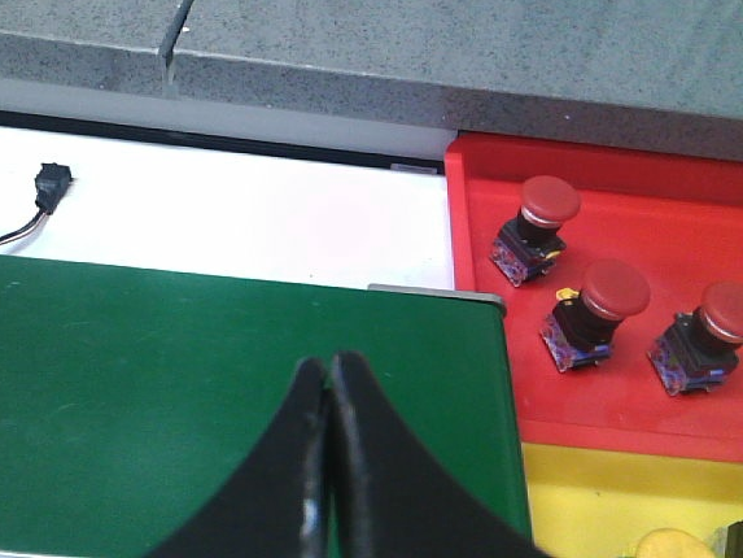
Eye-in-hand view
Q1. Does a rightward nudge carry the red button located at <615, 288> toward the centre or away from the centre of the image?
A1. Away from the centre.

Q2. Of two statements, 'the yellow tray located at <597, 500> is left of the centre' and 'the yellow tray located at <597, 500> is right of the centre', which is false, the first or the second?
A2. The first.

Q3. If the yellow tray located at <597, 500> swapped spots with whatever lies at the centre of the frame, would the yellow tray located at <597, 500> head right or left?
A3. Left.

